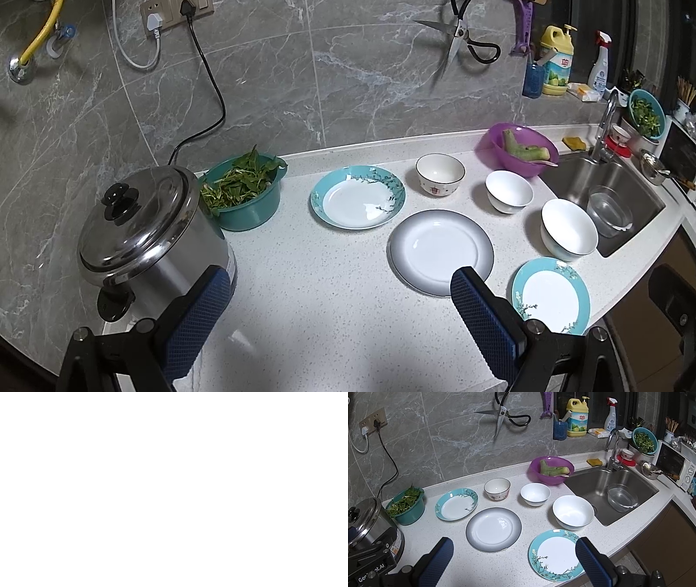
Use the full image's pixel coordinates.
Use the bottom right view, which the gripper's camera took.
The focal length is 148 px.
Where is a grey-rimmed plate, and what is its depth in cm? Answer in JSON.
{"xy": [493, 529], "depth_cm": 54.0}
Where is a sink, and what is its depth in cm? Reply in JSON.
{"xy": [588, 486], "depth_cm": 83.3}
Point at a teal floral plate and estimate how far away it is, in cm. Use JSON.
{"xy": [456, 503], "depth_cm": 66.3}
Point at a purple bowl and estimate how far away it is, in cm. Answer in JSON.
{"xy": [550, 479], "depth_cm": 70.5}
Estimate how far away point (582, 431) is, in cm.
91.0
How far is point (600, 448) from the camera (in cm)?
104.5
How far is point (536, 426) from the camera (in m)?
0.734
